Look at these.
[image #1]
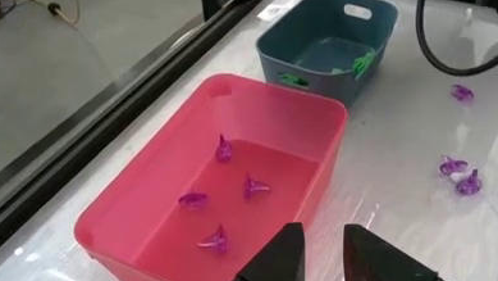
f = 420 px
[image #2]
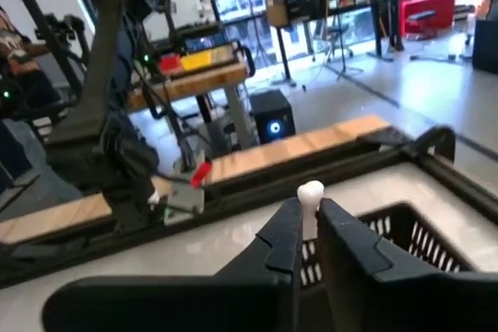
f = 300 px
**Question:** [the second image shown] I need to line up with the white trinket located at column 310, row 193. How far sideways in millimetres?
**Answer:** left 2 mm

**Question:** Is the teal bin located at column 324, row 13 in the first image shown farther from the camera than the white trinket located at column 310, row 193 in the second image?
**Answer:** yes

